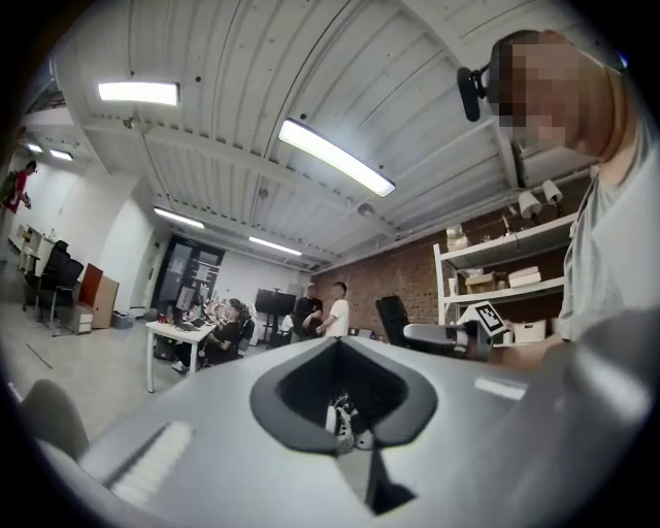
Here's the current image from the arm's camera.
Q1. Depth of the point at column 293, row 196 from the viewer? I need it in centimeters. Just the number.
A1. 234.5

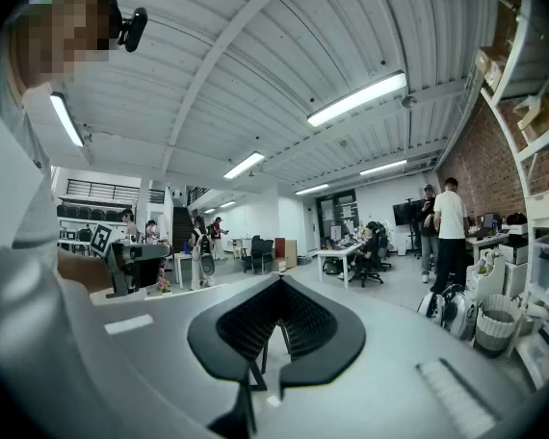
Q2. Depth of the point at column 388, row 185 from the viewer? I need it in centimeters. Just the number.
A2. 417.5

